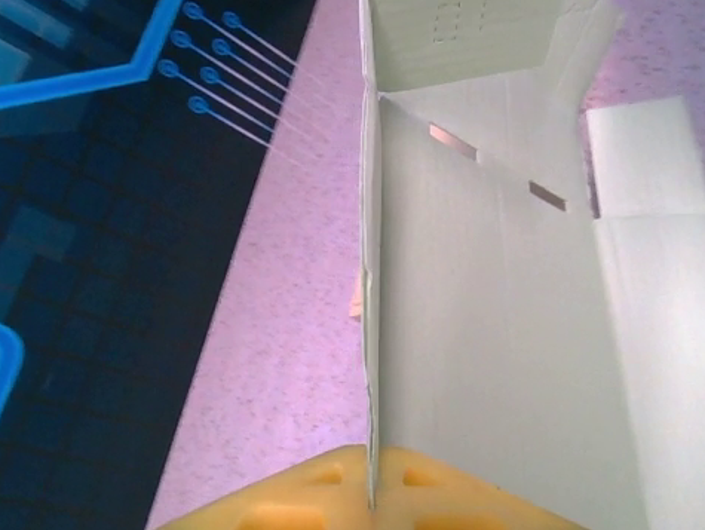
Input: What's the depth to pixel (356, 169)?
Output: Approx. 458 millimetres
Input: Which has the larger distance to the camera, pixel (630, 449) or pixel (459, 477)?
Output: Pixel (630, 449)
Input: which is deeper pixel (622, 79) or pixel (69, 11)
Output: Pixel (69, 11)
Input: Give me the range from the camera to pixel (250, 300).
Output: Approx. 512 millimetres
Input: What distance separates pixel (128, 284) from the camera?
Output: Approx. 515 millimetres
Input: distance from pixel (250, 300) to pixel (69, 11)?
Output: Approx. 303 millimetres
